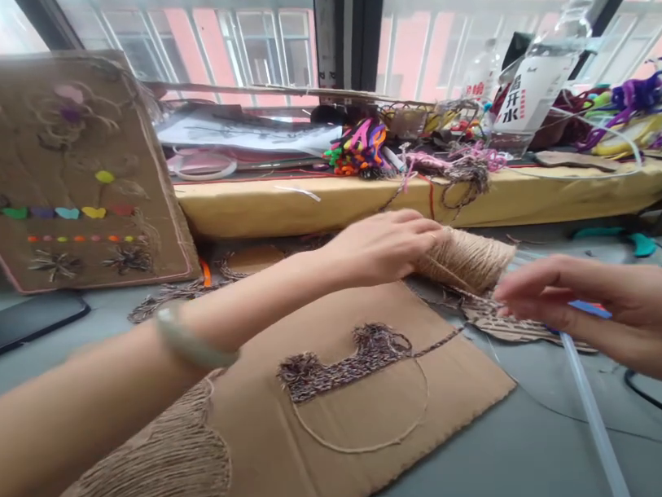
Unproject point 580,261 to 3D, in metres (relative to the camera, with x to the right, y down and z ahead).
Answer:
(0.119, 0.008, 0.119)

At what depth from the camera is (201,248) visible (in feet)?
1.350

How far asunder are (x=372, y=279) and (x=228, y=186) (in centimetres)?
25.1

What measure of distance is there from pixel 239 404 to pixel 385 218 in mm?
236

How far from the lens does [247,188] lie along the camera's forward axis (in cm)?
32.7

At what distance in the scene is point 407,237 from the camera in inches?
8.36

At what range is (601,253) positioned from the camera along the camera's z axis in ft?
1.258

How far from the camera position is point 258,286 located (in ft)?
0.546

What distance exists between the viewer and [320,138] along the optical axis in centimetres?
39.3

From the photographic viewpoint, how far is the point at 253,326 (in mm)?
157

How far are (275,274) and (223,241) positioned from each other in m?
0.272

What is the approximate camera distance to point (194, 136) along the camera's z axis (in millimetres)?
390

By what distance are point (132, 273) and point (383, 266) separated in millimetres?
311

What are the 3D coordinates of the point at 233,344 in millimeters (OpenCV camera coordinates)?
(-57, 76, 152)

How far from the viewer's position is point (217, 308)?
15.4 centimetres

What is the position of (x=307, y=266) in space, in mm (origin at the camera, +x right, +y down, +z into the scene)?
(-16, 17, 181)
